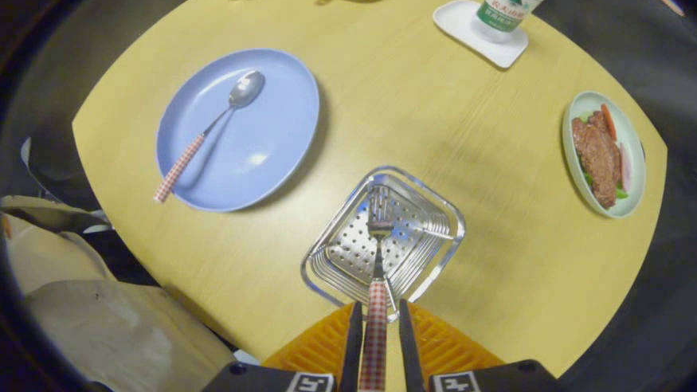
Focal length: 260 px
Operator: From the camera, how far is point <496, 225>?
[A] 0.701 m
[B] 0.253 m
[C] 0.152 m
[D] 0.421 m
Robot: [B]
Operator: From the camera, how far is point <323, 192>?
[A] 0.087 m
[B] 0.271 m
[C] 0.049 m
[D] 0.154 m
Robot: [B]
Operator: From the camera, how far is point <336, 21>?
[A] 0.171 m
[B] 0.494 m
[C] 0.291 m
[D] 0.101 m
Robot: [C]
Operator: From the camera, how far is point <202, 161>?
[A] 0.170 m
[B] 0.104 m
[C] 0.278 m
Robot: [C]
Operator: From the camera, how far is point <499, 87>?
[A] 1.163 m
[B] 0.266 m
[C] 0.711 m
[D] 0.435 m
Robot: [B]
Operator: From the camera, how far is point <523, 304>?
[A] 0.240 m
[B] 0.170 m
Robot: [A]
